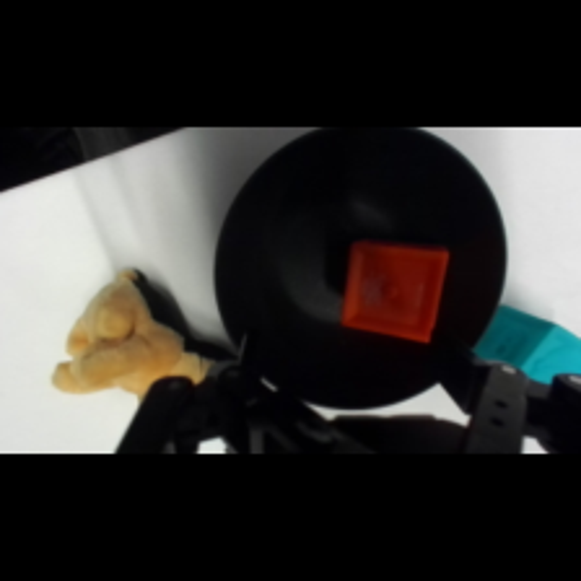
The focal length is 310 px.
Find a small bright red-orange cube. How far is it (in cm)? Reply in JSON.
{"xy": [395, 291], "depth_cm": 19.9}
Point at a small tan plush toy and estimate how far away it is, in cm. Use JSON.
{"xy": [118, 341], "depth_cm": 19.0}
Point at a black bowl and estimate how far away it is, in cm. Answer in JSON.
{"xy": [286, 239], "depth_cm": 23.6}
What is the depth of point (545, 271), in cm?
25.6
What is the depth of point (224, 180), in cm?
23.1
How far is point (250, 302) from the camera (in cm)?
22.4
